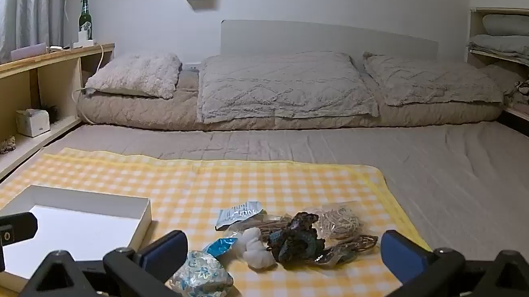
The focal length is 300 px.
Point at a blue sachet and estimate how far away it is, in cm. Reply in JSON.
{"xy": [238, 213], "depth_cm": 54.6}
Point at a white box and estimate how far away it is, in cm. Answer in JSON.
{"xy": [79, 225], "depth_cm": 47.5}
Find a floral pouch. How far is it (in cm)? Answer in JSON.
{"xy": [199, 281], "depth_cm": 35.8}
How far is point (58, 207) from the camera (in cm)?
50.4
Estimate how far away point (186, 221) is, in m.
0.554
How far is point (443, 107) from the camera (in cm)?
117.8
